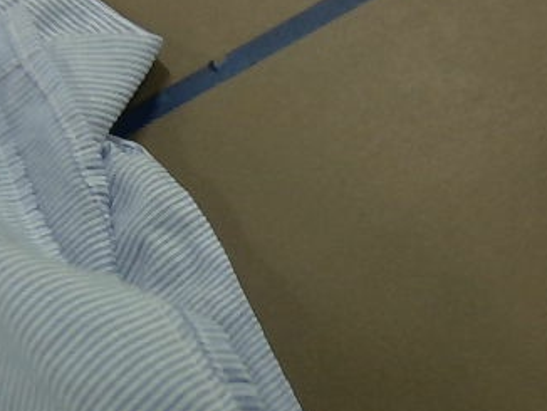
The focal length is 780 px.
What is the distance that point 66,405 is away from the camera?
0.197 m

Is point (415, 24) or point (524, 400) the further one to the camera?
point (415, 24)

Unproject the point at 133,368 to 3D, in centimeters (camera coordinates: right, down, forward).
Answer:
(-3.6, 4.1, 19.3)

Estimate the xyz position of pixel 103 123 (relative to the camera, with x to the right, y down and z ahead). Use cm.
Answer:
(-5.8, -2.8, 26.4)

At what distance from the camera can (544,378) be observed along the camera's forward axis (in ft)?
0.669

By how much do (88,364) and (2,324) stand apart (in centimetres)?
3.4

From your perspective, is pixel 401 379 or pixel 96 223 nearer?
pixel 401 379

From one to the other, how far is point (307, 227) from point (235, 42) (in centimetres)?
7.8

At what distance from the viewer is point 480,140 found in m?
0.240

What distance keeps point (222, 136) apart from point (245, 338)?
73 mm

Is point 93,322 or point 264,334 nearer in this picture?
point 93,322

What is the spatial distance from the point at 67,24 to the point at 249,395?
162mm

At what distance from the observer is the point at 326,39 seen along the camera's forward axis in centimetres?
27.0

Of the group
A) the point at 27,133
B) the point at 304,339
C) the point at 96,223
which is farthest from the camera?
the point at 27,133

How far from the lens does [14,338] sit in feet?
0.687

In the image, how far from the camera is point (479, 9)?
0.261m

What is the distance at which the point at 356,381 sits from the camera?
216 millimetres

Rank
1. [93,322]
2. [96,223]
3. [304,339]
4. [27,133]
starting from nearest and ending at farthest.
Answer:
[93,322], [304,339], [96,223], [27,133]

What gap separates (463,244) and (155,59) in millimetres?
131

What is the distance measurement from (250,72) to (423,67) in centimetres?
5.8

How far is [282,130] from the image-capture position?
25.8cm

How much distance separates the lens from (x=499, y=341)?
0.692 ft

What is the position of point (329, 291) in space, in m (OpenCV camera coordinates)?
(0.017, 0.025, 0.229)
